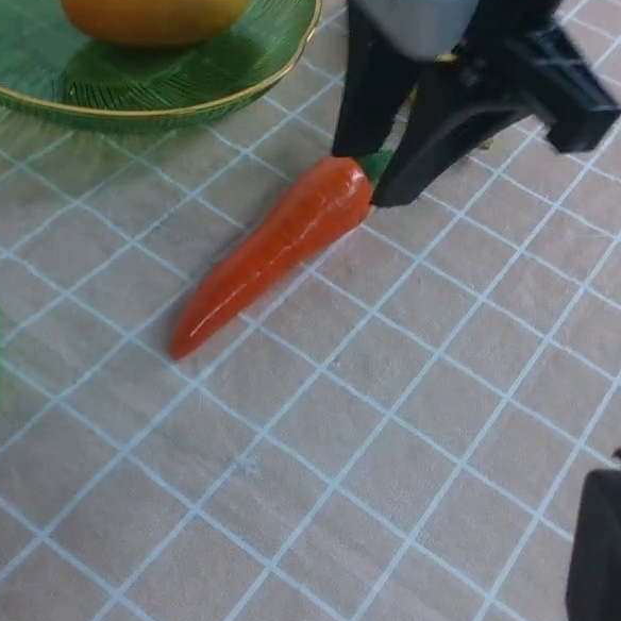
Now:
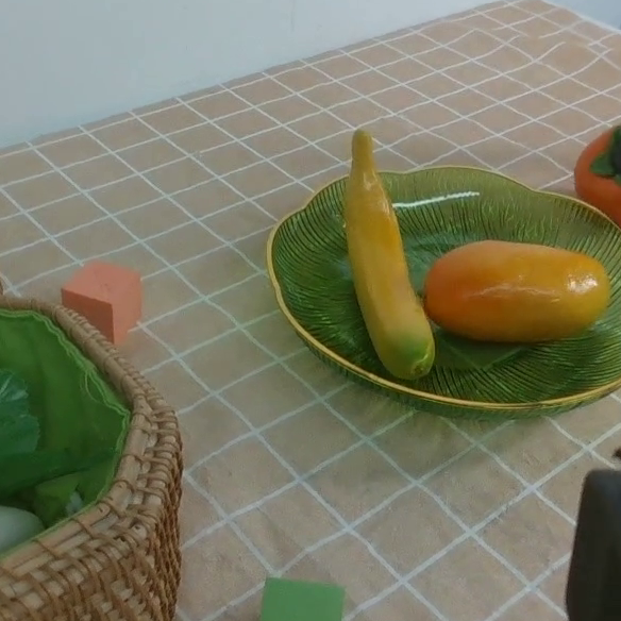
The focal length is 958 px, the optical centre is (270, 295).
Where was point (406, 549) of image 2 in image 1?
[69, 265]
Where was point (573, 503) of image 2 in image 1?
[232, 203]
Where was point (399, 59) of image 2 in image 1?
out of view
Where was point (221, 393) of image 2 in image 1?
out of view
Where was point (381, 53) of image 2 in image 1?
out of view
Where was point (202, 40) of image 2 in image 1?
out of view
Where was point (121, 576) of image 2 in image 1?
out of view
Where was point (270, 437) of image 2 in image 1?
out of view
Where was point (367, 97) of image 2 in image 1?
out of view
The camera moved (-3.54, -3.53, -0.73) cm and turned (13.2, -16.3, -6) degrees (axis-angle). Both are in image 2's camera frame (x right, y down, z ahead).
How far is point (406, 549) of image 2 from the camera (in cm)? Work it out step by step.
In image 1: (69, 265)
Lens distortion: small
Without the rotation = (69, 265) rotated by (-13.2, 16.3, 6) degrees = (337, 481)
Disparity in x = 337 - 406 = -69 px
Pixels from centre = 337 - 270 = 67 px
Depth = (focal length * move right - pixels from centre * move ahead) / disparity = (958 * (-3.54) - 67 * (-0.73)) / (-69) = (-3391.32 - (-48.91)) / (-69) = -3342.41 / (-69) = 48.4 cm
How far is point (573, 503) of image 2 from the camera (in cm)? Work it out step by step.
In image 1: (232, 203)
Lens distortion: small
Without the rotation = (232, 203) rotated by (-13.2, 16.3, 6) degrees = (509, 438)
Disparity in y = 438 - 503 = -65 px
Pixels from centre = 438 - 295 = 143 px
Depth = (focal length * move down - pixels from centre * move ahead) / disparity = (958 * (-3.53) - 143 * (-0.73)) / (-65) = (-3381.74 - (-104.39)) / (-65) = -3277.35 / (-65) = 50.4 cm
